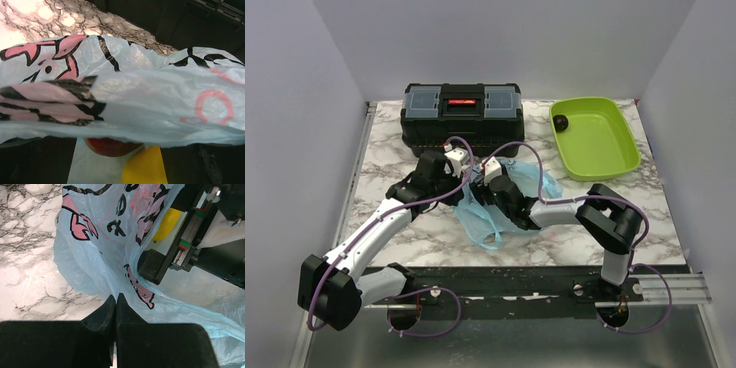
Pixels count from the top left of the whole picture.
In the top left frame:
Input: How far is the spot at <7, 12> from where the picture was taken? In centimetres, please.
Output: 25.6 cm
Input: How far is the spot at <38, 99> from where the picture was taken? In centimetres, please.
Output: 6.1 cm
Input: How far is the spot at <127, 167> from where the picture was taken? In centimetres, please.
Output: 18.0 cm
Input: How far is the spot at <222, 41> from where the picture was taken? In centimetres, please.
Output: 17.7 cm
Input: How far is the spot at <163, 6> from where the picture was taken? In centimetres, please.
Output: 18.5 cm
